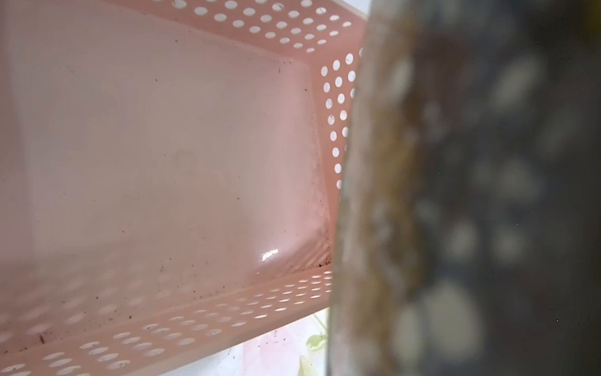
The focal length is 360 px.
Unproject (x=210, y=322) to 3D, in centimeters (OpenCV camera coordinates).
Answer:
(-5.1, 7.4, 21.9)

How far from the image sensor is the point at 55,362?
19.1 centimetres

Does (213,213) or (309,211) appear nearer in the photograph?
(213,213)

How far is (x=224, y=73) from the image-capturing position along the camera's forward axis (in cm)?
31.1

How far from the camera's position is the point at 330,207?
35.6 cm

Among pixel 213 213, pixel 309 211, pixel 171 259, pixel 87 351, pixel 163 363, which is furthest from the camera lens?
pixel 309 211

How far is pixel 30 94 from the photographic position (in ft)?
0.768

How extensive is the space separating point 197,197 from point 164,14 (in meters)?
0.119

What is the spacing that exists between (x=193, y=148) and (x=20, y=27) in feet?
0.337

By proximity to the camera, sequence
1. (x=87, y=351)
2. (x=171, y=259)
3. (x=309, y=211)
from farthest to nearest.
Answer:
(x=309, y=211)
(x=171, y=259)
(x=87, y=351)

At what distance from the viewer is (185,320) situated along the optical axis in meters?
0.229

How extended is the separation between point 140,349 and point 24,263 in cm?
7.7

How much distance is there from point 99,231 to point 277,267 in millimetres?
126

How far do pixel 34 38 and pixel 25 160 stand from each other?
2.53 inches

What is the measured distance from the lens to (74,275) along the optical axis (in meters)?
0.230

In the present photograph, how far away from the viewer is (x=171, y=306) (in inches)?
10.14

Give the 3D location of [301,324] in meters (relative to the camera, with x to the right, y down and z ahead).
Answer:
(0.002, 0.114, 0.320)

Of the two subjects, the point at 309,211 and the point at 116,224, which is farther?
the point at 309,211

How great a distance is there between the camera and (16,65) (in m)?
0.233

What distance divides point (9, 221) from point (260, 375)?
0.182 meters

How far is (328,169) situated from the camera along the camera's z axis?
0.356m

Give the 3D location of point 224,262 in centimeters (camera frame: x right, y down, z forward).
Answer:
(-5.4, 5.3, 28.4)

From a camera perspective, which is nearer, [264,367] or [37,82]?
[37,82]
